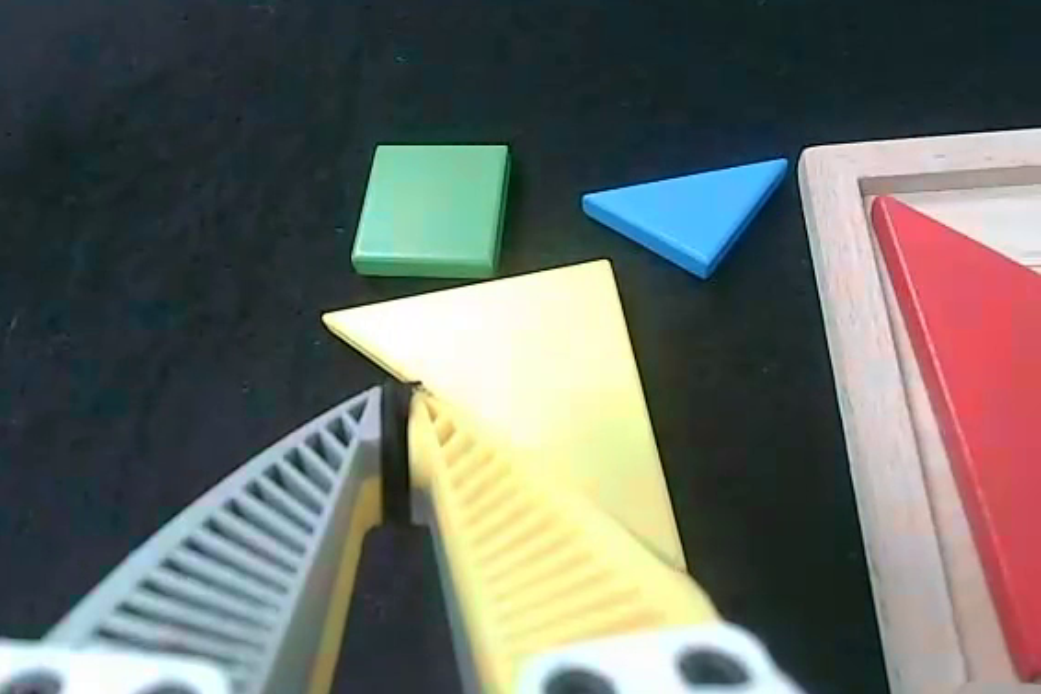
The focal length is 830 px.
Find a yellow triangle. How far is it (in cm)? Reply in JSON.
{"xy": [528, 352], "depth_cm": 17.6}
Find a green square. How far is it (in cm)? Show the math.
Location: (434, 205)
Endpoints: (363, 211), (503, 211)
Span in the image = 503 - 363 = 140 px
Physical span ≈ 3.4 cm
Distance from the camera = focal length · physical span / span in the image = 830 · 3.4 / 140 = 20.2 cm
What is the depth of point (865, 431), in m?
0.158
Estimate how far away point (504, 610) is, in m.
0.085
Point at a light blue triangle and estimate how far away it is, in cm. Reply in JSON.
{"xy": [692, 216], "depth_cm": 18.5}
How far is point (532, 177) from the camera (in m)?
0.206
